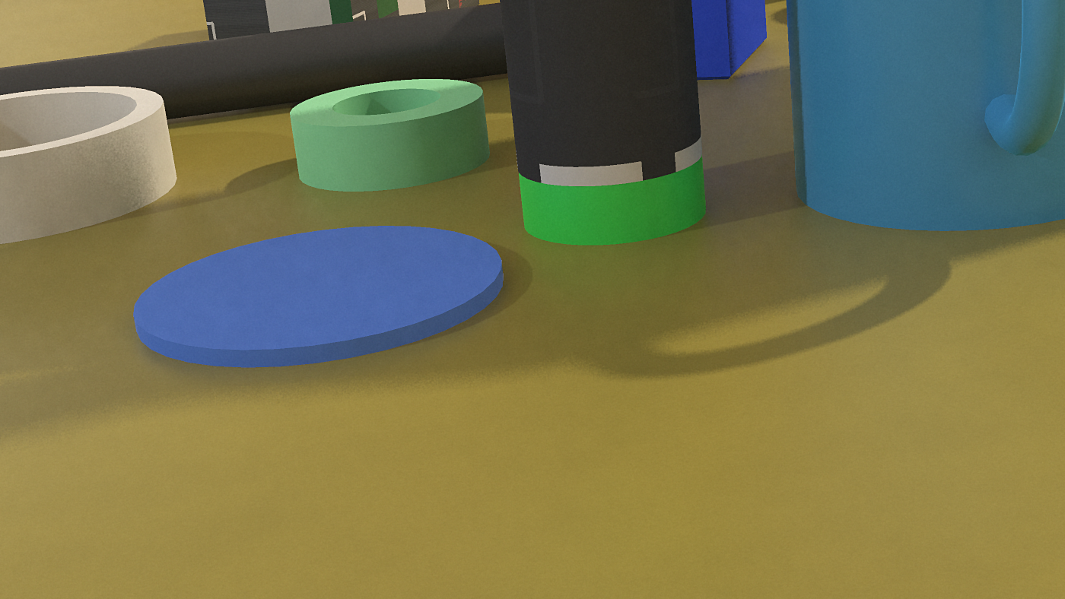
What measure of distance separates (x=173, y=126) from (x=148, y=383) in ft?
0.82

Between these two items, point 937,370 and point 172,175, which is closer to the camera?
point 937,370

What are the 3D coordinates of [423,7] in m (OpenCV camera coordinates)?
(-0.044, -0.118, 0.710)

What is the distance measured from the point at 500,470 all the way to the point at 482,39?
32.2 centimetres

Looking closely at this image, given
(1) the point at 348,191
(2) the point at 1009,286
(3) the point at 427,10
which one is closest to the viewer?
(2) the point at 1009,286

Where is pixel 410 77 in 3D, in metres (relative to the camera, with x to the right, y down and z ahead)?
(-0.043, -0.077, 0.610)

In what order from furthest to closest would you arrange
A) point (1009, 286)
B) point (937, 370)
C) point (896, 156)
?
point (896, 156) → point (1009, 286) → point (937, 370)

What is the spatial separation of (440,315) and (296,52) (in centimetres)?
24.6

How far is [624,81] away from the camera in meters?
0.41

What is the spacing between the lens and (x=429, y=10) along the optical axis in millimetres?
716

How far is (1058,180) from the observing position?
406mm

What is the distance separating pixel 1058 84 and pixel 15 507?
22.3 cm

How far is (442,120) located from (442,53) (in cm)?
11.8

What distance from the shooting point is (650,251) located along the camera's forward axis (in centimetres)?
41.7

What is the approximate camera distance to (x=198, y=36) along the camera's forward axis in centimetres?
76.6

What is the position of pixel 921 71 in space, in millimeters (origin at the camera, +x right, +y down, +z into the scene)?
(89, -52, 399)

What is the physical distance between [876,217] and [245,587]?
200 millimetres

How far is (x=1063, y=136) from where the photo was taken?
1.322 ft

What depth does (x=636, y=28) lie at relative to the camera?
0.41 m

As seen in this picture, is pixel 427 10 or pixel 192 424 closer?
pixel 192 424

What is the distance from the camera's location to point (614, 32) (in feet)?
1.34

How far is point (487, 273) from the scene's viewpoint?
402 mm

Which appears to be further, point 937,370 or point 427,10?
point 427,10
